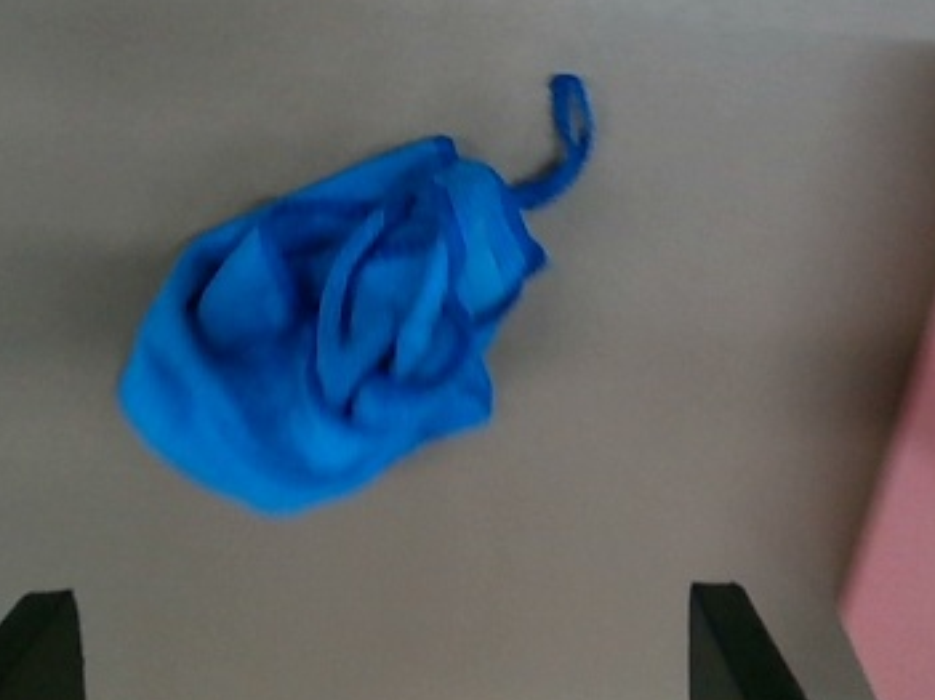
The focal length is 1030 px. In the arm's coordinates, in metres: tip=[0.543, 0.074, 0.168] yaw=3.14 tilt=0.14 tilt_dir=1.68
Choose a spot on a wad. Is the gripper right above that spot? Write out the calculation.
Wad: at (328, 334)
Going straight down, the gripper lands at: (402, 324)
Error right in the image ≈ -0.021 m
Error up in the image ≈ -0.002 m
Image right, in the arm's axes = (cos(yaw), sin(yaw)) = (cos(3.14), sin(3.14)) = (-1.000, 0.002)
Image up, in the arm's axes = (-sin(yaw), cos(yaw)) = (-0.002, -1.000)
Move = error right · image right + error up · image up = -0.021 · (-1.000, 0.002) + (-0.002) · (-0.002, -1.000) = (0.021, 0.002) m
Target = tip + move = (0.543, 0.074) + (0.021, 0.002) = (0.564, 0.076) m
Length of the move = √(0.021² + 0.002²) = 0.021 m
Lined up (within 0.02 m)? 0.021 ≥ 0.02, so no
